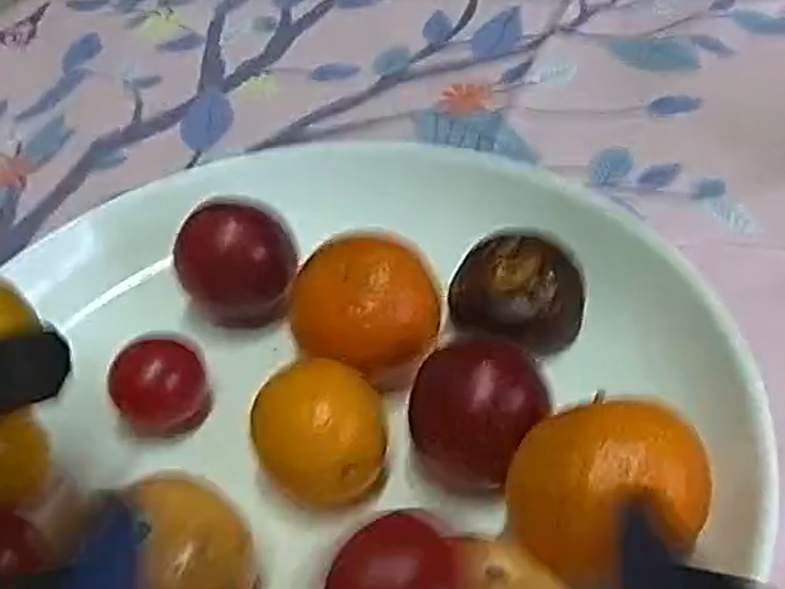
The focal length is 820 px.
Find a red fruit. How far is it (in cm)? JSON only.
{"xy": [476, 400], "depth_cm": 19.9}
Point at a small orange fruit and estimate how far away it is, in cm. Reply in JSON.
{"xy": [364, 303], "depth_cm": 22.4}
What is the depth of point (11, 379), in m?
0.17
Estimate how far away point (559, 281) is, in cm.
23.8
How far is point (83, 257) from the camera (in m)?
0.28
